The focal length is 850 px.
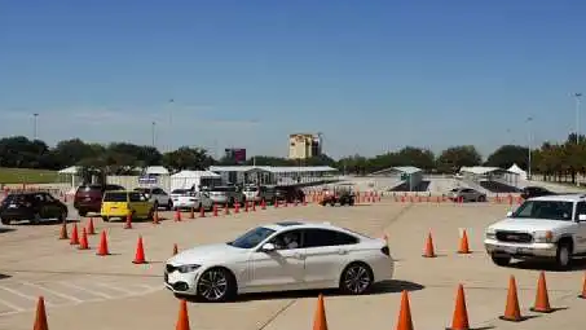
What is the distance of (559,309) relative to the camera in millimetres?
14322

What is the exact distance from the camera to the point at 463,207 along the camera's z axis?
57.4m

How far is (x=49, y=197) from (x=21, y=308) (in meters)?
25.1

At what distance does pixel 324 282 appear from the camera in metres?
15.7

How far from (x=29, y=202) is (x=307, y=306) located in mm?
25391

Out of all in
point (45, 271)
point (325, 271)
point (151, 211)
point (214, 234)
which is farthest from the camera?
point (151, 211)

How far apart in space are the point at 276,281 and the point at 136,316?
2811 millimetres

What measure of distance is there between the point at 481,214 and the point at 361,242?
33595 millimetres

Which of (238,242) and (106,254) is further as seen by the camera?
(106,254)

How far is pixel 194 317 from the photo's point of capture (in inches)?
527

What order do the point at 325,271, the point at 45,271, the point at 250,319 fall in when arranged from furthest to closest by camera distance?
the point at 45,271, the point at 325,271, the point at 250,319

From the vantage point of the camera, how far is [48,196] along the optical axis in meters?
38.6

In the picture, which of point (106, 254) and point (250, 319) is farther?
point (106, 254)

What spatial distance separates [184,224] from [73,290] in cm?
2009

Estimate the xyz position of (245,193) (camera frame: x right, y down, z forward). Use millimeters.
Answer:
(-3426, 2025, 60825)

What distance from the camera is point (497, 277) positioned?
19097mm

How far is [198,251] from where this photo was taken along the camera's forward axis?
50.0 feet

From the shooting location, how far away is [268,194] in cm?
6162

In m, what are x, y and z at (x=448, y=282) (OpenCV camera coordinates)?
(3.25, 2.46, 18.07)

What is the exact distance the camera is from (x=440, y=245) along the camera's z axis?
91.2 ft

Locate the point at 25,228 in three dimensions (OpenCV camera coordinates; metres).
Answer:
(-11.14, 2.63, 35.32)

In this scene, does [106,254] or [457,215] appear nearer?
[106,254]

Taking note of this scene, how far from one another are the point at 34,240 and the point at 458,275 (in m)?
16.0
